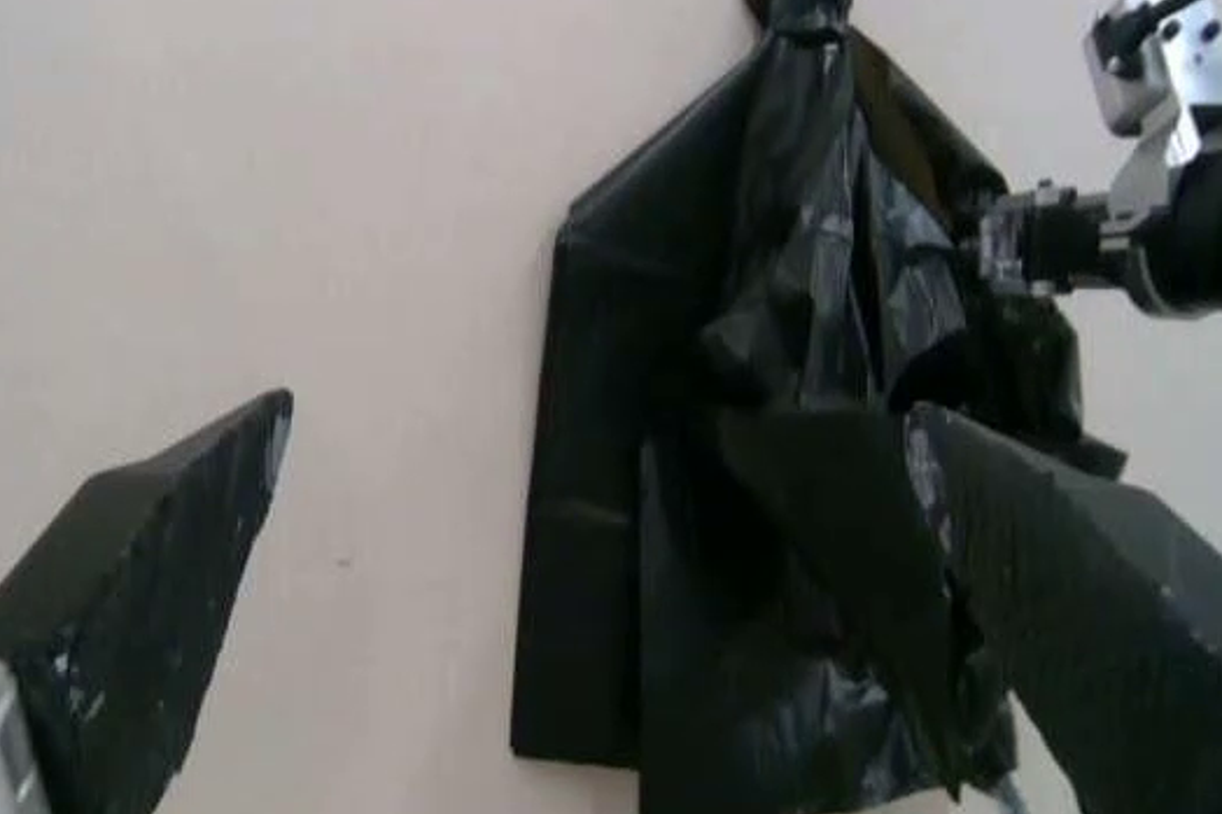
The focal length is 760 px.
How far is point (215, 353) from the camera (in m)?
0.411
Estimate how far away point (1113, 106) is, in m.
0.372
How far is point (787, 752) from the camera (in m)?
0.462
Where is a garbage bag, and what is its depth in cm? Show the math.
Location: (761, 281)
Endpoints: (545, 357), (1081, 415)
Size in pixels = sqrt((1081 - 545)**2 + (415 - 357)**2) = 539 px
Physical size ~ 31.7 cm
Depth = focal length * physical size / size in pixels = 760 * 31.7 / 539 = 44.7 cm
